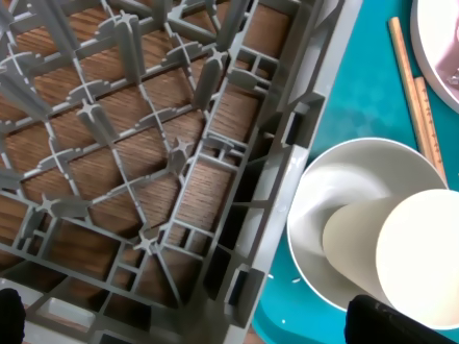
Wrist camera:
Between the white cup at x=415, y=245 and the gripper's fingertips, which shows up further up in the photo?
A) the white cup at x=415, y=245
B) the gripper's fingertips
A
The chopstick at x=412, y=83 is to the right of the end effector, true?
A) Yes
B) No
A
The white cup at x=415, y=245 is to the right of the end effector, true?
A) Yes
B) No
A
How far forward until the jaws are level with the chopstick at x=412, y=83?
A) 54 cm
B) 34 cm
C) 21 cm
C
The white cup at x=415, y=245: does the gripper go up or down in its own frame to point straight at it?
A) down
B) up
A
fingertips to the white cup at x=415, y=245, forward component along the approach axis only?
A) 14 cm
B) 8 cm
B
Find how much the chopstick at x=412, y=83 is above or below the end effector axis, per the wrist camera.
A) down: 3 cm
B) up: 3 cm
B
